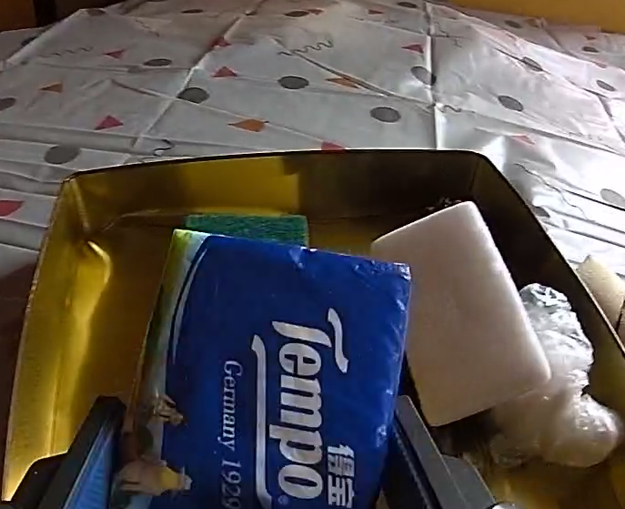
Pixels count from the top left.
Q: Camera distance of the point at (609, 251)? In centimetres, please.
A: Around 39.4 cm
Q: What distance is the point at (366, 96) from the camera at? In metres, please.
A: Around 0.525 m
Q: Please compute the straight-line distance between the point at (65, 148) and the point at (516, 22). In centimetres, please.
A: Around 79.9 cm
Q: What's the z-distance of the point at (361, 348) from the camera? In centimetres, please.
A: Around 10.1 cm
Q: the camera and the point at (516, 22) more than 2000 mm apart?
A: No
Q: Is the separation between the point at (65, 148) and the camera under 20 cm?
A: No
